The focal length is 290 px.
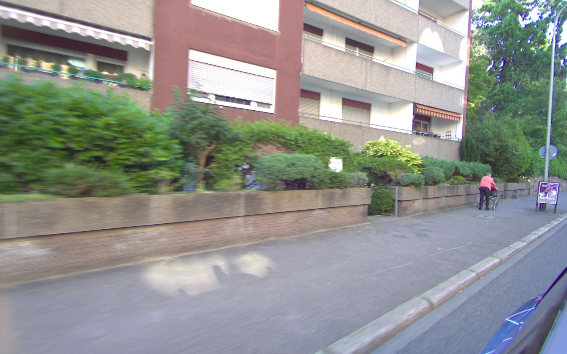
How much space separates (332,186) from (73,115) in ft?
16.8

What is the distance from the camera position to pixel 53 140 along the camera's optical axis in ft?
12.0

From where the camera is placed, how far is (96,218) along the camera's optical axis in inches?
147

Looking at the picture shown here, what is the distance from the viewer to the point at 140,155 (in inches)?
178

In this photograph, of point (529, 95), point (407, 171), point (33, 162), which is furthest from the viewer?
point (529, 95)

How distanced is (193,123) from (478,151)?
15.6 m

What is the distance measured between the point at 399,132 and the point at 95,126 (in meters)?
12.4

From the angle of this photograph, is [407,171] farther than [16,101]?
Yes

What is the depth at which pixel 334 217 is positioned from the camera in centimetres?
688

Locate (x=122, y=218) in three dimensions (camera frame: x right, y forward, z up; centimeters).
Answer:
(-209, 392, -58)

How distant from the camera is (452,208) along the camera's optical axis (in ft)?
36.3

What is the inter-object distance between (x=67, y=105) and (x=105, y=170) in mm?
973

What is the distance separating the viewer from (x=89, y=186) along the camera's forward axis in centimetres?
378

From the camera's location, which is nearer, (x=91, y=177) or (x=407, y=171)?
(x=91, y=177)

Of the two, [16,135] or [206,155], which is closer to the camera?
[16,135]

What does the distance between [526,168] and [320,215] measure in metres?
22.0

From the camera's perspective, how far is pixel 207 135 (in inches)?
227

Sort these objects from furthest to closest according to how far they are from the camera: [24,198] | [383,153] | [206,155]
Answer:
1. [383,153]
2. [206,155]
3. [24,198]

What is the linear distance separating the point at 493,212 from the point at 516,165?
368 inches

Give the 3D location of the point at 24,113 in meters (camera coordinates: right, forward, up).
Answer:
(-3.11, 3.58, 0.71)

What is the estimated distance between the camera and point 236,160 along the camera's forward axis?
5581 millimetres

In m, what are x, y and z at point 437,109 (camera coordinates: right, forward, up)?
(7.98, 14.85, 3.13)

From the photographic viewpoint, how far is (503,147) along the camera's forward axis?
54.3ft
